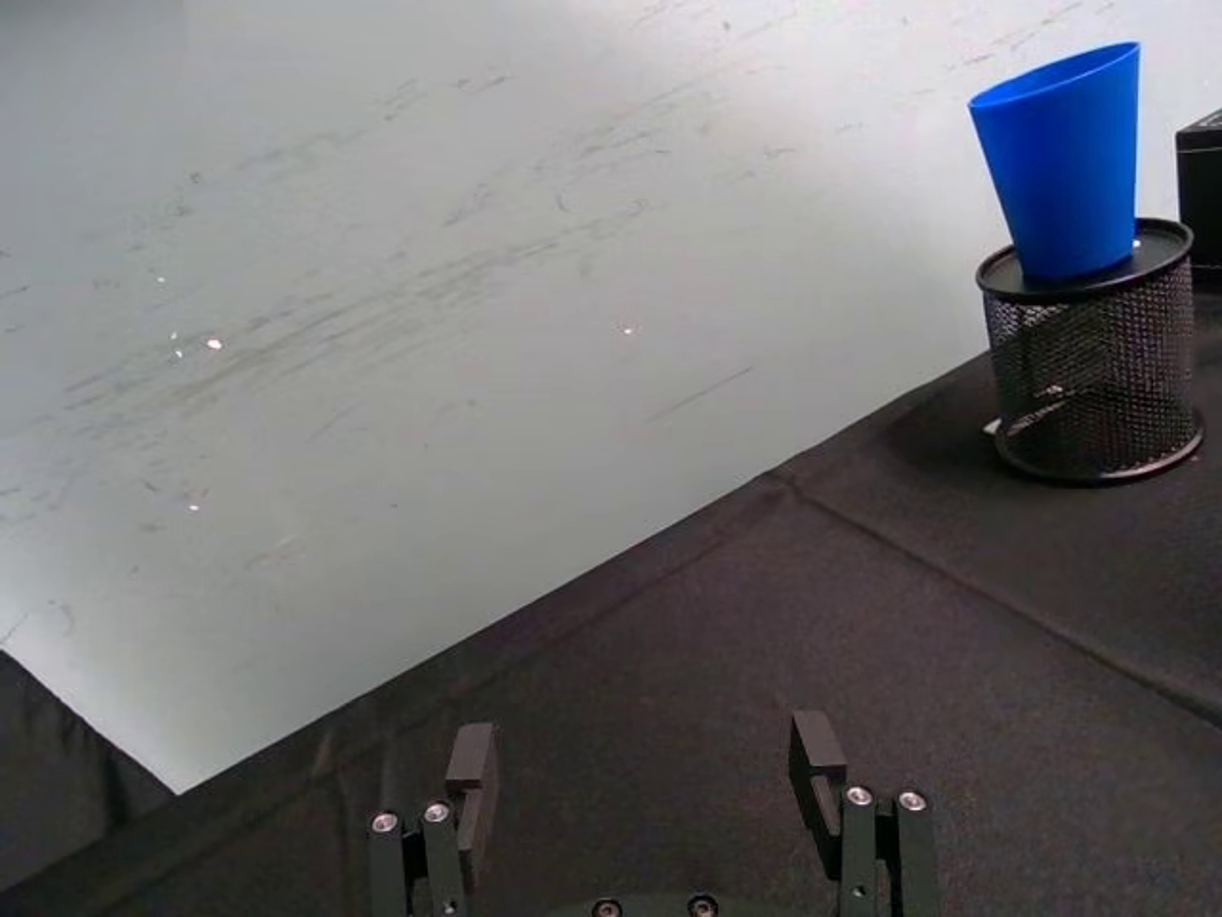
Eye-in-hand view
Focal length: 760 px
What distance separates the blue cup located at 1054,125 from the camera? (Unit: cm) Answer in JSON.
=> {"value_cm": 29.5}
